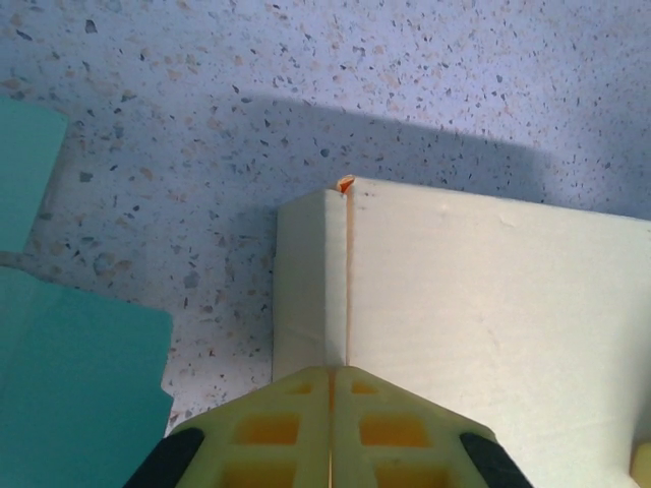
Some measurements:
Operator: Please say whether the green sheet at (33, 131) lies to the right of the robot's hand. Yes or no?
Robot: No.
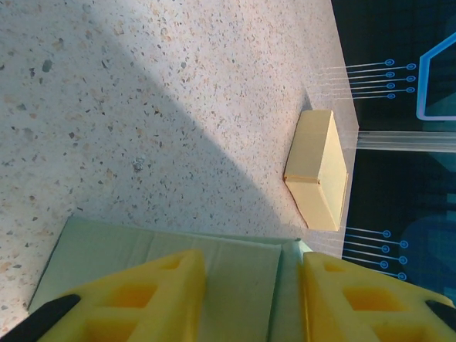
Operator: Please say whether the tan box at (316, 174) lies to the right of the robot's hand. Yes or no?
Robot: Yes.
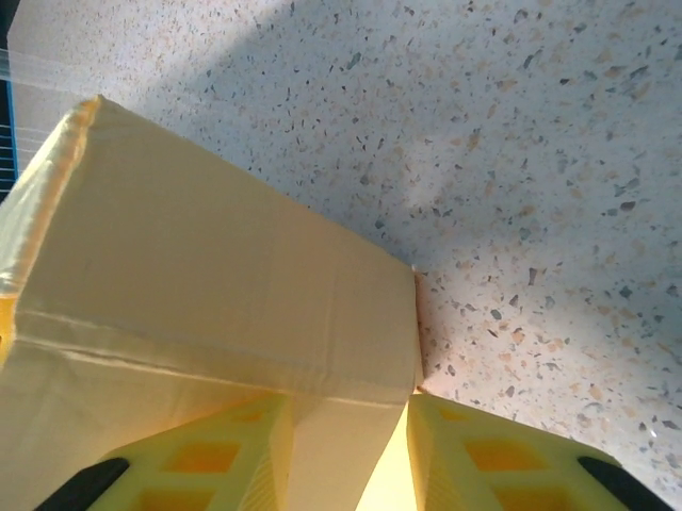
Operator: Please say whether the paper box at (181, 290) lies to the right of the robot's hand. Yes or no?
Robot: No.
